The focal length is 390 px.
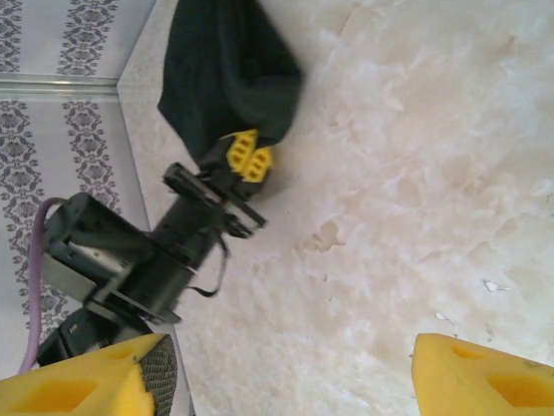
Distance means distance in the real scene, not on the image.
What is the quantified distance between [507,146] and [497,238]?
6.1cm

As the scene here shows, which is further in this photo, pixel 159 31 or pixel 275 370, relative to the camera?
pixel 159 31

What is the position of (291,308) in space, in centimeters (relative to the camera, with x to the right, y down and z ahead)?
(1.7, 11.6, 45.3)

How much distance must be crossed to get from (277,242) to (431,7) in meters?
0.28

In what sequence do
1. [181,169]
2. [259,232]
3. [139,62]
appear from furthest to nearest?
[139,62]
[259,232]
[181,169]

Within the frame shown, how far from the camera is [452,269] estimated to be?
28.1cm

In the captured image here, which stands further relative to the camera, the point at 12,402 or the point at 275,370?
the point at 275,370

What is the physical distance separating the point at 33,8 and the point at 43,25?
0.04 meters

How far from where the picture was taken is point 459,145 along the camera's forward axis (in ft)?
0.86

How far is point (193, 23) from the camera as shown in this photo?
0.43 metres

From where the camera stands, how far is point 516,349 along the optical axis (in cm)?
25.2

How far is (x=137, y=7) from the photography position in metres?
0.67

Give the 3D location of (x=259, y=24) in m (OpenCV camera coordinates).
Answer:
(-0.018, -0.186, 0.394)

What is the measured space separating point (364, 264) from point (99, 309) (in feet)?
0.73

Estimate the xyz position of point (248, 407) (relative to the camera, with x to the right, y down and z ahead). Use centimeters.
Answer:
(-4.2, 29.7, 58.5)

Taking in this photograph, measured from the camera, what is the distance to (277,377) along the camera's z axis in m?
0.50

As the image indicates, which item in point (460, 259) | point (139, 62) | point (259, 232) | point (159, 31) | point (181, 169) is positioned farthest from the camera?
point (139, 62)

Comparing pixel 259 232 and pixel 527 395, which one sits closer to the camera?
pixel 527 395

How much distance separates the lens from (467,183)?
26.1cm

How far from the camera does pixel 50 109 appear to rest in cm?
81.3

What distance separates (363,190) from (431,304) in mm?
108

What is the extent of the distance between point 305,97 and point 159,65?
1.208 ft

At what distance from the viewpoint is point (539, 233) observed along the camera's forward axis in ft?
0.76
